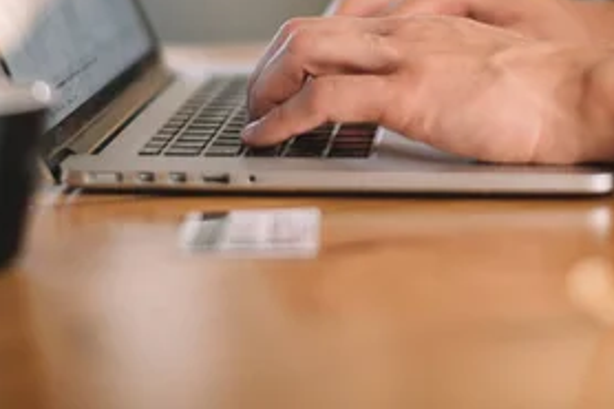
* **distant one of the laptop keyboard @ (228,122), the small white card @ (252,233):** the laptop keyboard
